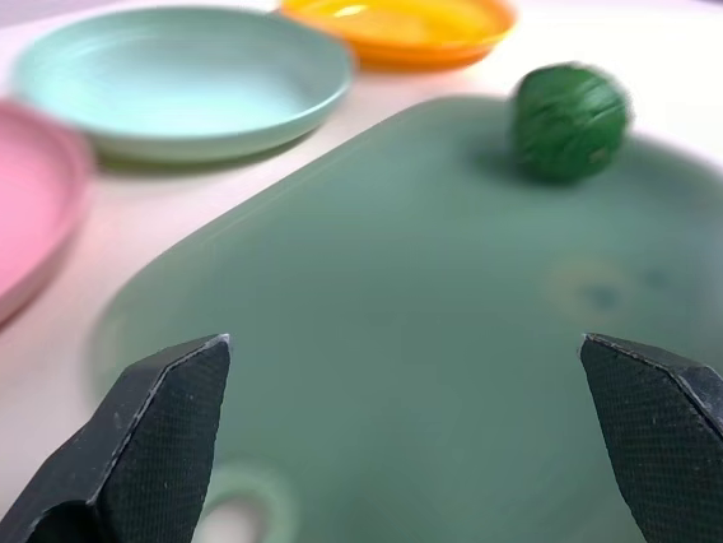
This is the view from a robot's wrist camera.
**Jaw opening for the bumpy green vegetable seen at [570, 120], in mm?**
approximately 56 millimeters

**From the camera, how far is the bumpy green vegetable seen at [570, 120], in mm?**
approximately 233 millimeters

